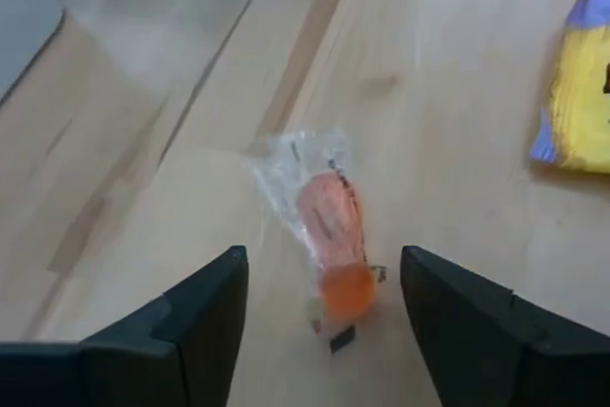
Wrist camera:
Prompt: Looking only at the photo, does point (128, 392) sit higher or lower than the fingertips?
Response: lower

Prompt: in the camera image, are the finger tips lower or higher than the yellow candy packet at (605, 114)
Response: lower

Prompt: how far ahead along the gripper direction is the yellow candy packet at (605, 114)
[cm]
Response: 2.7 centimeters

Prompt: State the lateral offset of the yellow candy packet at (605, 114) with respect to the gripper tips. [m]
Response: right 0.089 meters

